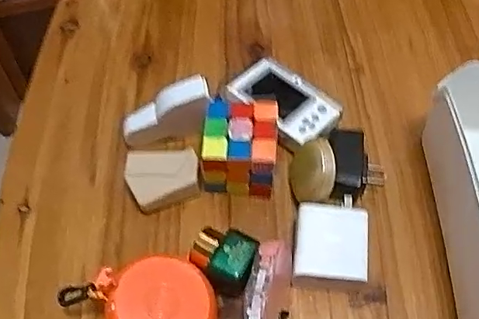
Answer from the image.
If a pan meant to centre the flat white box at pixel [331, 247] went the right way but far too far, which edge of the view would the flat white box at pixel [331, 247] drift toward, right or left?
Answer:
Left
If the black plug at pixel [352, 165] were slid sideways to the farther side edge of the photo, which edge would it reach, left or right?
Answer:
Left
